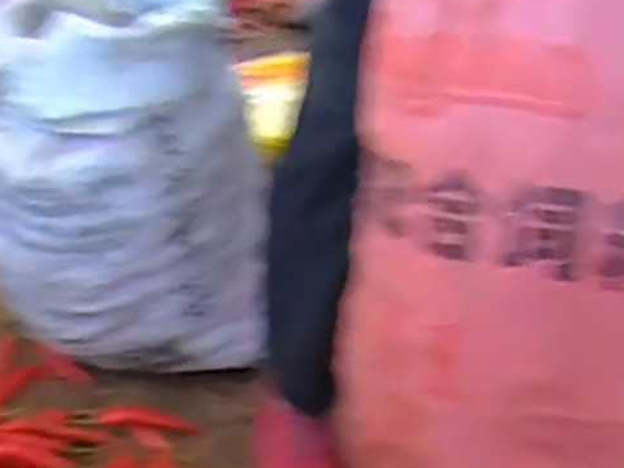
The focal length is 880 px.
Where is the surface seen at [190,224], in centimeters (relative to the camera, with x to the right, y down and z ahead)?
(-13.5, -1.0, 96.8)

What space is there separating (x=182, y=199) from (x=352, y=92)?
280 mm

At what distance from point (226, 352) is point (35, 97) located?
0.382 metres

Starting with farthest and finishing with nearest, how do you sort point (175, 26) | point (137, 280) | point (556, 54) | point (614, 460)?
point (137, 280) > point (175, 26) > point (614, 460) > point (556, 54)

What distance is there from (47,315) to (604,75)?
71.1 cm

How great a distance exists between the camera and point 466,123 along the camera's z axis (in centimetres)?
62.0

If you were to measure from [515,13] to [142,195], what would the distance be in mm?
489

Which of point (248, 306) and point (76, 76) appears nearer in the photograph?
point (76, 76)

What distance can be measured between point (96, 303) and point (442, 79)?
0.539 m

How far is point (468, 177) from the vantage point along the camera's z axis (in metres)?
0.644

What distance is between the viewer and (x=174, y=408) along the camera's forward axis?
113.9 cm

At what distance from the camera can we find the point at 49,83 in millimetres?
885

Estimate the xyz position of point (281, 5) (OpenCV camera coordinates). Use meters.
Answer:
(-0.082, -0.620, 2.386)

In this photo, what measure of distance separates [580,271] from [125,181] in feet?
1.637

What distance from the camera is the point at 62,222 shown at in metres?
0.935

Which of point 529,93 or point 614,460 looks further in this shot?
point 614,460

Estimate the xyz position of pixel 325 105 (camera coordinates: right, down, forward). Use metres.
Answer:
(0.012, -0.117, 0.800)

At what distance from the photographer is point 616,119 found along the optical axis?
0.560 m

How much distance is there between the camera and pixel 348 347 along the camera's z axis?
2.662ft

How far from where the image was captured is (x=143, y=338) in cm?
105.5

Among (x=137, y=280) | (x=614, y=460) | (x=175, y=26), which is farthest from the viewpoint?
(x=137, y=280)

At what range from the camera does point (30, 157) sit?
2.941 feet

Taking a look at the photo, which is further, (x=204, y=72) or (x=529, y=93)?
(x=204, y=72)
